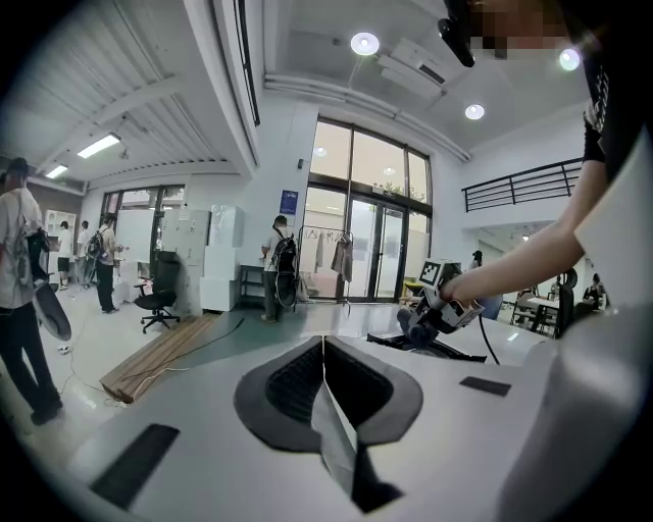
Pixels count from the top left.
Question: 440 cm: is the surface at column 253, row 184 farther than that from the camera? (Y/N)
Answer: N

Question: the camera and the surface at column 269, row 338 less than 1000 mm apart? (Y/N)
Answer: N

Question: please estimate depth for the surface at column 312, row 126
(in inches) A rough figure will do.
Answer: 104 in

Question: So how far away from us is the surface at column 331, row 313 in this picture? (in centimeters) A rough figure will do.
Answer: 263 cm

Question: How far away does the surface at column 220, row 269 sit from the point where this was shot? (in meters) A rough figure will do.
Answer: 2.04 m

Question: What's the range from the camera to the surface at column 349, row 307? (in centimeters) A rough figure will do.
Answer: 291 cm

